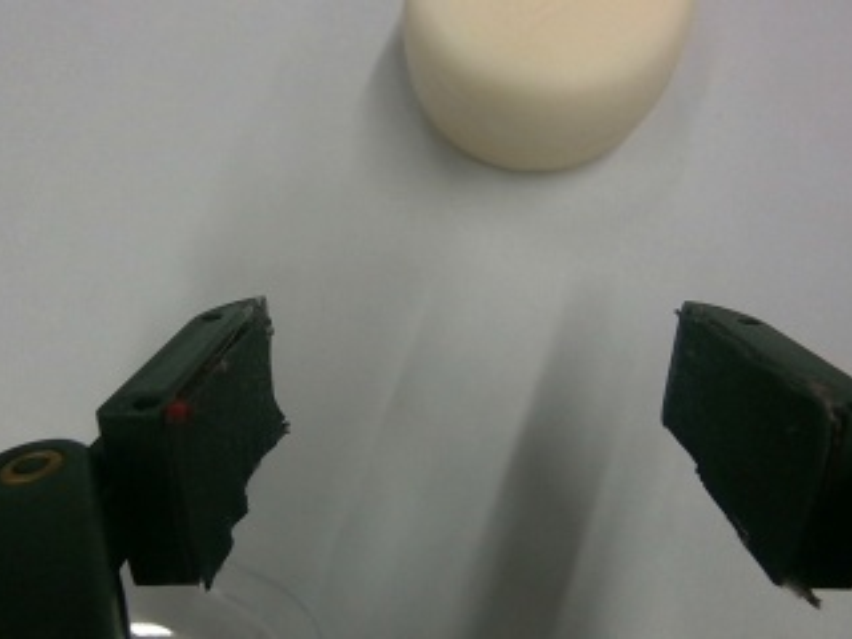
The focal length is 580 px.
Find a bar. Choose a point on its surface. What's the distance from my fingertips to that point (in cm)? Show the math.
Where the fingertips would meet: at (467, 358), depth ≈ 11.4 cm
Bar: at (547, 70), depth ≈ 11.8 cm
Ahead = object depth − fingertip depth = 11.8 − 11.4 = 0.4 cm
Right of the fingertips ≈ 1.7 cm
Down from the fingertips ≈ -5.9 cm
Distance = √(ahead² + right² + down²) = √(0.4² + 1.7² + (-5.9)²) = 6.2 cm
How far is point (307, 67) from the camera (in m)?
0.169
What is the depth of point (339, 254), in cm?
15.3
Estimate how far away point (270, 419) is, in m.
0.093
